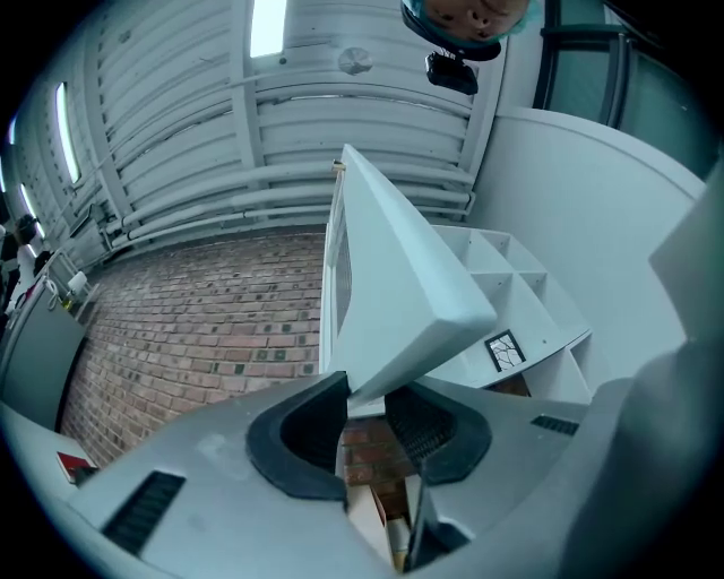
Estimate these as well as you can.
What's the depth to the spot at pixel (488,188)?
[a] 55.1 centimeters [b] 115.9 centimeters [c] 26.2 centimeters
b

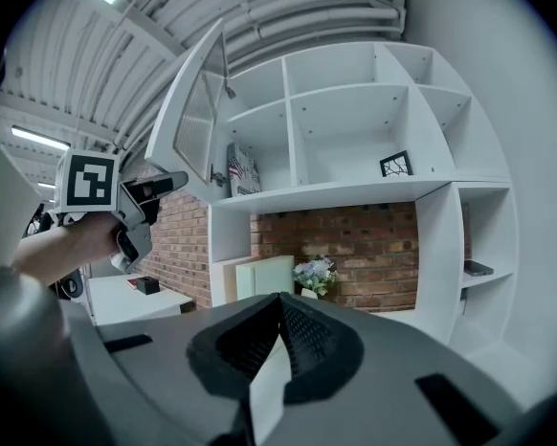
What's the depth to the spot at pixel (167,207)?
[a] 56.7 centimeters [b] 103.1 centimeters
b

